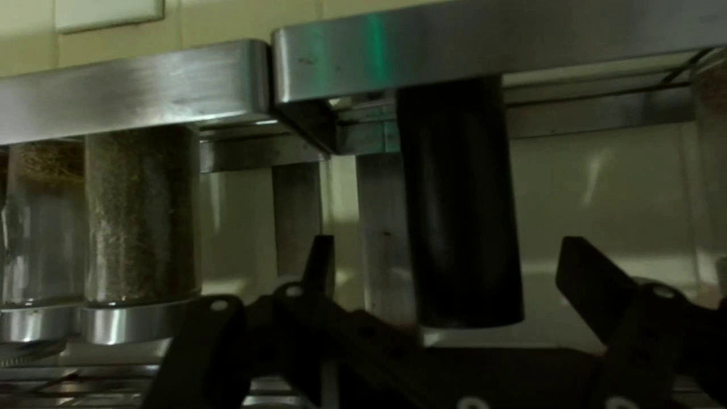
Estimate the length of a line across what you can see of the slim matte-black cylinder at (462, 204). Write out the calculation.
Physical size ~ 3.8 cm
Edge pixels: (407, 210), (514, 199)
Size in the image = sqrt((514 - 407)**2 + (210 - 199)**2) = 108 px
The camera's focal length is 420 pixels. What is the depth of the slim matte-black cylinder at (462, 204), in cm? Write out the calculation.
Depth = focal length * physical size / size in the image = 420 * 3.8 / 108 = 14.8 cm
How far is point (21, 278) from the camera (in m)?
0.177
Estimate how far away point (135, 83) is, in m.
0.143
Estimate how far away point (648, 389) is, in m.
0.073
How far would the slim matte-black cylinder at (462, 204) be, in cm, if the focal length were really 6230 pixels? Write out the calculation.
Depth = focal length * physical size / size in the image = 6230 * 3.8 / 108 = 219.2 cm
